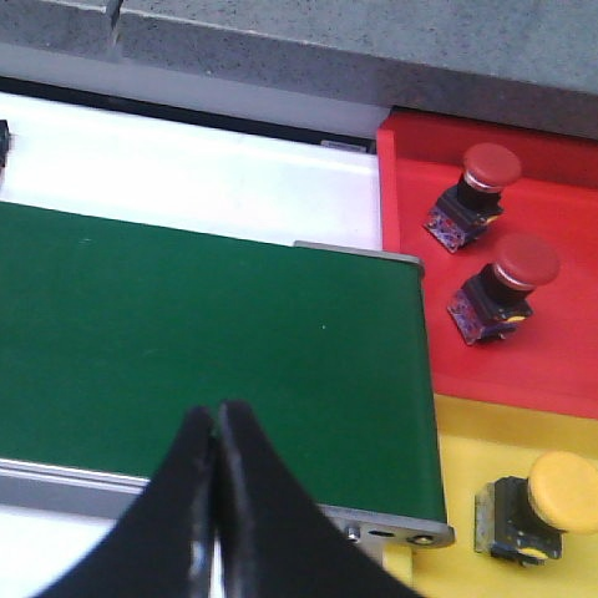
Input: In this photo, is the red tray near (557,364) on the left or the right side of the gripper?
Output: right
Input: Suppose the yellow button near (571,495) doesn't move. Would the red tray near (557,364) have to travel farther from the camera or closer to the camera to reach it?
Output: closer
Input: Tell me the move, in the camera's own directions (left/right, up/down, forward/back), that brings the red button near (490,162) to where the red tray near (557,364) is. In mm, please.
Output: 45 right, then 134 down, then 1 forward
Input: In the camera view, which horizontal direction from the gripper is the yellow button near (571,495) in?
Output: right
Input: In the picture, does the path from the yellow button near (571,495) to the red button near (490,162) go down or up?
Output: up
